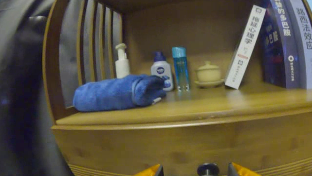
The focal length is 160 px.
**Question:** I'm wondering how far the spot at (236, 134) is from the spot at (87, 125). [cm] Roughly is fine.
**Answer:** I'd say 21 cm.

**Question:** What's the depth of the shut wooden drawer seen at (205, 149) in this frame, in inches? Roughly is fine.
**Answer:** 6 in from the camera.

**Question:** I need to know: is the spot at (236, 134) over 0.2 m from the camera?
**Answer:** No.

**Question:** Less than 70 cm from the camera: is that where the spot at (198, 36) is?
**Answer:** Yes.

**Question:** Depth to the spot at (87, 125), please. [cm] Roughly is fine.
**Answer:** I'd say 23 cm.

